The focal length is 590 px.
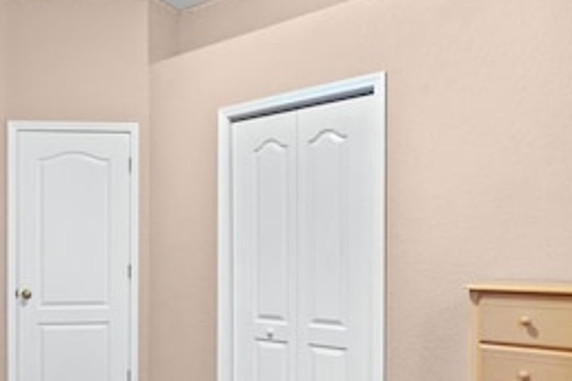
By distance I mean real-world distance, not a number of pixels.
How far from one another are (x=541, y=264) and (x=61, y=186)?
10.0 feet

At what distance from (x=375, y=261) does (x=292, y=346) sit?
762mm

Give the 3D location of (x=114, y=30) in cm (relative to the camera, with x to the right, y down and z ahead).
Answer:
(-123, -110, 433)

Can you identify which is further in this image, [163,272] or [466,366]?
[163,272]

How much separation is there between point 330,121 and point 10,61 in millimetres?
2344

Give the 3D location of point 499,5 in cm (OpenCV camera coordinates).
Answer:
(91, -77, 295)

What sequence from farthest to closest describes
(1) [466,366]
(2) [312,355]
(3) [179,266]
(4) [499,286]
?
(3) [179,266] → (2) [312,355] → (1) [466,366] → (4) [499,286]

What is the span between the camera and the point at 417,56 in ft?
10.4

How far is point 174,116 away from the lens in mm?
4134

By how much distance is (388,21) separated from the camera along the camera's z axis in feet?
10.8

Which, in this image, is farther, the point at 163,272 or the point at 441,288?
the point at 163,272

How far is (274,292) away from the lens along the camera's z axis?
357cm

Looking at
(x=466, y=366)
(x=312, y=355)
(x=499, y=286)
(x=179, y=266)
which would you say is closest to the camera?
(x=499, y=286)

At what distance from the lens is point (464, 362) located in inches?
109

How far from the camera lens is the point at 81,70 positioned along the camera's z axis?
167 inches

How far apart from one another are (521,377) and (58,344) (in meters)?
3.07

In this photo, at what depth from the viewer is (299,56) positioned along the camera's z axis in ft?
11.8

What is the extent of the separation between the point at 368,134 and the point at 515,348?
1.46 m

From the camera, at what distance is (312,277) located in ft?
11.2

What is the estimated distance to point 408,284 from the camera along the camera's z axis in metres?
3.02

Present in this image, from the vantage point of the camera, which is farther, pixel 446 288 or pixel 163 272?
pixel 163 272

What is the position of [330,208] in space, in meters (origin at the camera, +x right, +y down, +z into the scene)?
(0.23, 0.12, 3.42)

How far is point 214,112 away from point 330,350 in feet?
5.54
